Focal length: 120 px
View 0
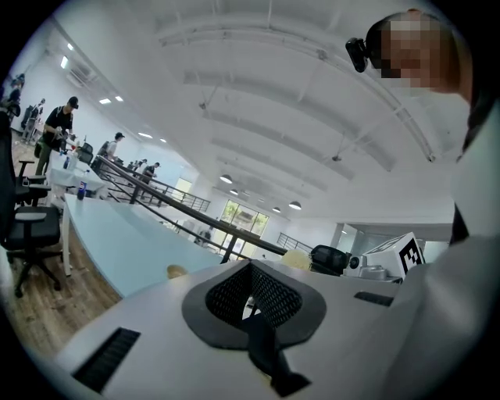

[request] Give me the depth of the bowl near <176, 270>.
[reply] 0.52 m.
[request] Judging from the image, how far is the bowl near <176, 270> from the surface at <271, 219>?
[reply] 6.96 m.
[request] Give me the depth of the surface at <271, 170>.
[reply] 5.07 m.
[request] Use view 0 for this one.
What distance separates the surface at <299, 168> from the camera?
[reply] 4.23 m.
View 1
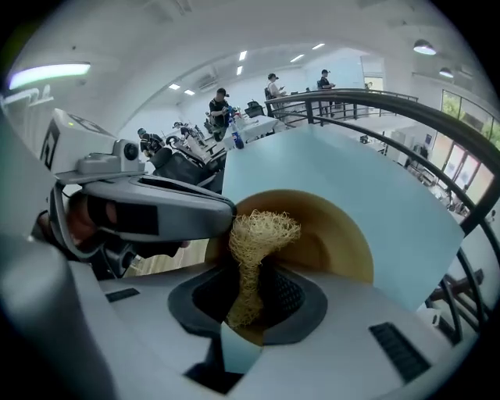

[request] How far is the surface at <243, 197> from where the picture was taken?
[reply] 0.49 m.
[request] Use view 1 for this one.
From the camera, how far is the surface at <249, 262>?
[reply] 0.10 m.
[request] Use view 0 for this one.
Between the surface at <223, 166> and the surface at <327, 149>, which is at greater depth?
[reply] The surface at <223, 166>.
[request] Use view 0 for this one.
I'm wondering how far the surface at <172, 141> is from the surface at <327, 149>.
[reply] 4.70 m.
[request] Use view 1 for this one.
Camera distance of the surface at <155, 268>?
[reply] 1.32 m.
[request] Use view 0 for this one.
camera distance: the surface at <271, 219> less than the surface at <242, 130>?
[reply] No.
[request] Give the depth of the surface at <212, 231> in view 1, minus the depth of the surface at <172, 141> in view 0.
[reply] -3.10 m.
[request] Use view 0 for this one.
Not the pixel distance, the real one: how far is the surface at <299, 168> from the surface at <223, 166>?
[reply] 3.96 m.
